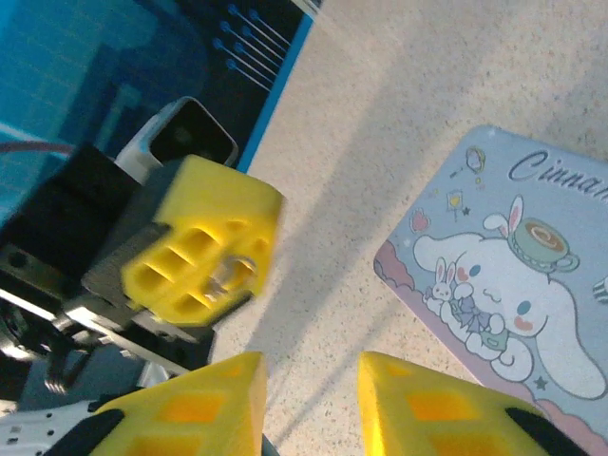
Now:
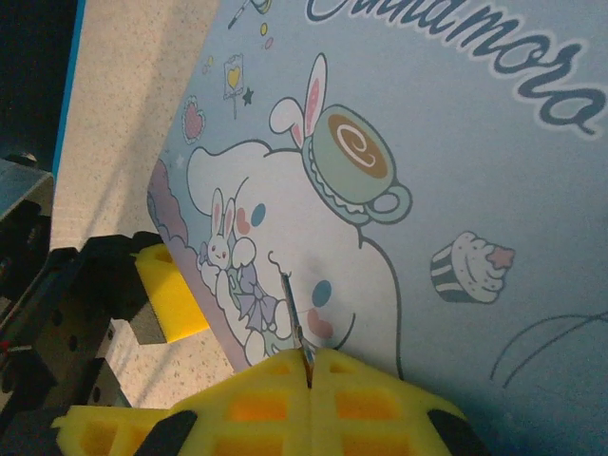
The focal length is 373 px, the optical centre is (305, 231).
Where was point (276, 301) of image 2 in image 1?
[490, 314]
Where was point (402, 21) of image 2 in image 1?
[568, 186]
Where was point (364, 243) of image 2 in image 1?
[551, 281]
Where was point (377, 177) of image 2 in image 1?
[558, 251]
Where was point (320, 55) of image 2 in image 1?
[518, 195]
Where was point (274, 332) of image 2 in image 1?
[489, 331]
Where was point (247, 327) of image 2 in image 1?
[467, 331]
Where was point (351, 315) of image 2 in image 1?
[545, 317]
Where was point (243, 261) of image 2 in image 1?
[463, 295]
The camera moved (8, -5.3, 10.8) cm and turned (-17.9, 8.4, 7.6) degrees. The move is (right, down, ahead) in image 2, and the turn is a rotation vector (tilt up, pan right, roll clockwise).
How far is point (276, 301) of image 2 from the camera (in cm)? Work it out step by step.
In image 1: (490, 314)
Lens distortion: small
Without the rotation = (490, 314) rotated by (17.9, -8.4, -7.6) degrees = (426, 175)
Parallax in x = 426 - 276 = 150 px
Pixels from centre = 426 - 305 = 121 px
Depth = (focal length × move right - pixels from centre × move ahead) / parallax = (373 × 8 - 121 × 10.8) / 150 = (2984 - 1306.8) / 150 = 1677.2 / 150 = 11.2 cm
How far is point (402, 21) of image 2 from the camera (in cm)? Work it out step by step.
In image 1: (568, 186)
Lens distortion: small
Without the rotation = (568, 186) rotated by (17.9, -8.4, -7.6) degrees = (499, 36)
Parallax in x = 499 - 402 = 97 px
Pixels from centre = 499 - 305 = 194 px
Depth = (focal length × move right - pixels from centre × move ahead) / parallax = (373 × 8 - 194 × 10.8) / 97 = (2984 - 2095.2) / 97 = 888.8 / 97 = 9.2 cm
